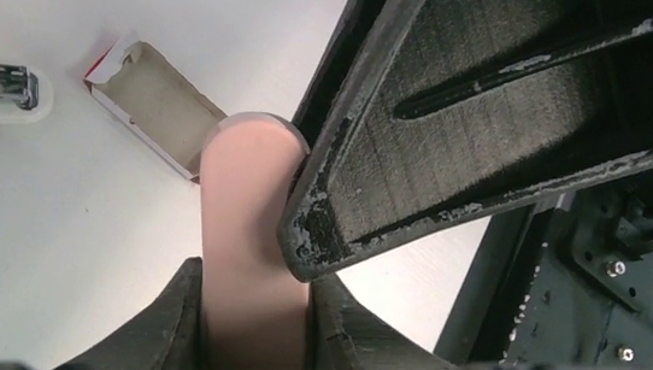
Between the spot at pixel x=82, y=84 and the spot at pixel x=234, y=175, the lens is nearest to the spot at pixel x=234, y=175.
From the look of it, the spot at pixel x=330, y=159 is four inches from the camera.
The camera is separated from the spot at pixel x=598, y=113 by four inches.
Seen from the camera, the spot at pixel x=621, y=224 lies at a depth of fourteen inches.
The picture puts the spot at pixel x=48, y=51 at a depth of ten inches.
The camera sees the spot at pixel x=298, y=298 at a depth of four inches.
